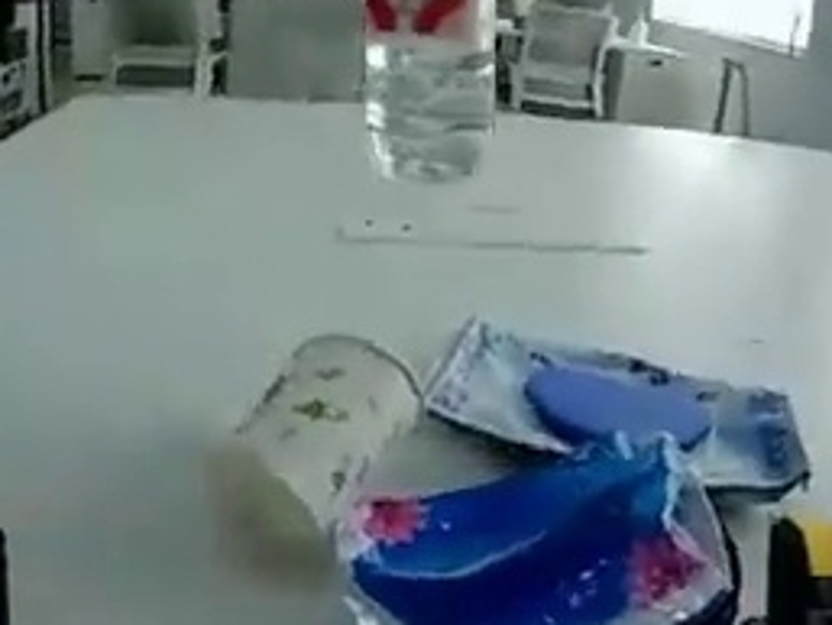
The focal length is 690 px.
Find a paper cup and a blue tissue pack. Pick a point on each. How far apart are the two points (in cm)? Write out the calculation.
Paper cup: pixel (341, 403), depth ≈ 27.1 cm
Blue tissue pack: pixel (513, 597), depth ≈ 22.2 cm
Gap in the image plane ≈ 9.1 cm
Depth gap = 27.1 − 22.2 = 4.9 cm
Total distance = √(gap in the image plane² + depth gap²) = √(9.1² + 4.9²) = 10.3 cm
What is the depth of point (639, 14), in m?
4.46
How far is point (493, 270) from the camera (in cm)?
55.8
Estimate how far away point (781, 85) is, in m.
2.97
